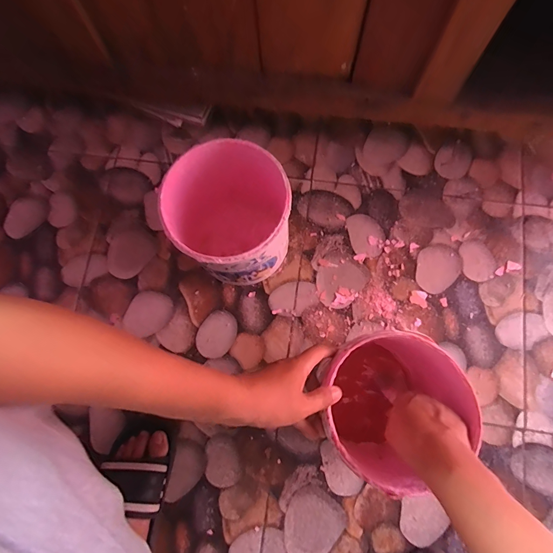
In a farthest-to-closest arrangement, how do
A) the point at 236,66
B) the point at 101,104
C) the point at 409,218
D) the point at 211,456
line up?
the point at 101,104, the point at 409,218, the point at 211,456, the point at 236,66

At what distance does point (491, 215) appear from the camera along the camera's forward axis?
2.071 feet

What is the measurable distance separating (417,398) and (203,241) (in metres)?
0.42

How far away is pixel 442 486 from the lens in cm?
29.1

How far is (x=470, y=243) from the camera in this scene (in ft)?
2.03

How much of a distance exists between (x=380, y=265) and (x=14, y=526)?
1.863ft

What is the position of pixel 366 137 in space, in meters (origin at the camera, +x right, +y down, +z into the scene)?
(0.180, -0.280, 0.671)

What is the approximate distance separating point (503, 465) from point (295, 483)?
33.6cm

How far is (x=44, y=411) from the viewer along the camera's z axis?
0.970ft

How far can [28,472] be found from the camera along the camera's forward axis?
0.796 ft

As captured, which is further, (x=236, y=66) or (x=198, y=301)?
(x=198, y=301)

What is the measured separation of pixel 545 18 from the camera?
45.4 centimetres

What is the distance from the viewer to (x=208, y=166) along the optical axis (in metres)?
0.51

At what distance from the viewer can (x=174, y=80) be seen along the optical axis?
567mm

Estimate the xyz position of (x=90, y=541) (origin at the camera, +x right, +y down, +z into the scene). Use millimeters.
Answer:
(-153, 218, 274)

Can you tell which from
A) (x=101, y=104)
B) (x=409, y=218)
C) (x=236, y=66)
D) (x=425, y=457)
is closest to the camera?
(x=425, y=457)

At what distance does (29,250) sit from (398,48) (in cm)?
75.2

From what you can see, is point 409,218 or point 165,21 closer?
point 165,21

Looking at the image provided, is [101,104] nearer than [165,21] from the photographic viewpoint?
No

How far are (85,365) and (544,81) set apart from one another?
2.288 ft

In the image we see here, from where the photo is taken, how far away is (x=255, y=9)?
0.42m

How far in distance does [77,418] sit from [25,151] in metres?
0.59

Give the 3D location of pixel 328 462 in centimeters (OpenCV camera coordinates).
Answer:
(8.6, 30.6, 55.0)
